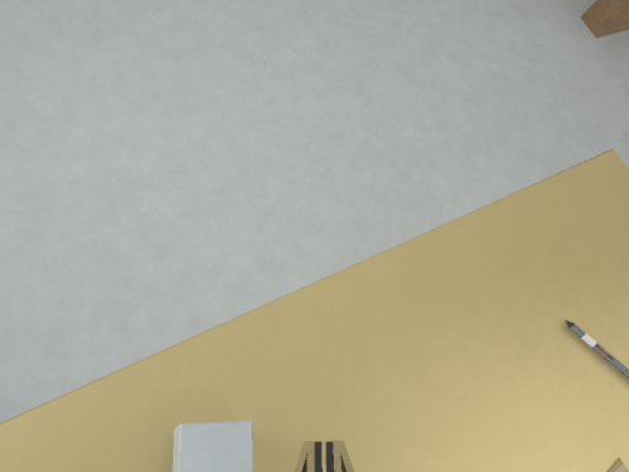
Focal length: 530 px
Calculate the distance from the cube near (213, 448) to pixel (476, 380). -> 27.3 cm.
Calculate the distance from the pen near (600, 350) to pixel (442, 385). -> 20.1 cm.
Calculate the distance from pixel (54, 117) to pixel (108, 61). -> 25.9 cm.
